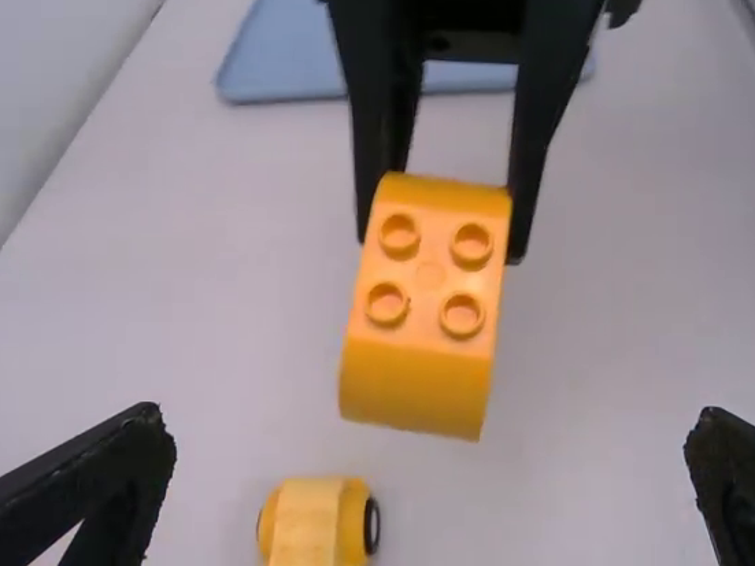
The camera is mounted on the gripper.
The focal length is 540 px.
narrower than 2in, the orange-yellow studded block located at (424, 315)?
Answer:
yes
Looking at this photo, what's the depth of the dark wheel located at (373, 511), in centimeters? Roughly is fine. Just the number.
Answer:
28
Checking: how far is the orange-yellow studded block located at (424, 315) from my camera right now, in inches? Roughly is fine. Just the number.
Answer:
4
